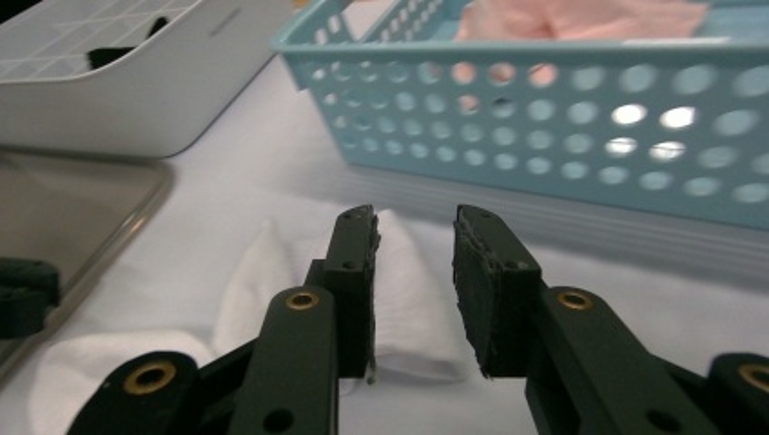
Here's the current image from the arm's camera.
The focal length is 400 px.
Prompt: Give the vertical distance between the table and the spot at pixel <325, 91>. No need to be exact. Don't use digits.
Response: six centimetres

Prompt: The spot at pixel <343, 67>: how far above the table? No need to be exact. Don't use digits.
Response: seven centimetres

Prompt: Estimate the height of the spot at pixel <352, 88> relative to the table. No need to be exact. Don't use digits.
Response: six centimetres

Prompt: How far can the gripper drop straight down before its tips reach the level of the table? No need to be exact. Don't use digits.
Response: seven centimetres

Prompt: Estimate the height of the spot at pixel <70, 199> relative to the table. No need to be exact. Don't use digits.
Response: zero centimetres

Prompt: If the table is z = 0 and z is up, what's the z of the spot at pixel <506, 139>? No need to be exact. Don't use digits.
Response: four centimetres

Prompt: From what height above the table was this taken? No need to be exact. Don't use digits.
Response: fifteen centimetres

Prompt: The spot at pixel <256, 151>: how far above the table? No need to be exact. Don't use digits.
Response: zero centimetres

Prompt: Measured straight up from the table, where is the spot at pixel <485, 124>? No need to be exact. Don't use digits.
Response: four centimetres

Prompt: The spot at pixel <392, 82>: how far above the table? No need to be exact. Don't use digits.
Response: six centimetres

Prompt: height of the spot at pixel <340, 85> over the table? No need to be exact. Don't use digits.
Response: six centimetres

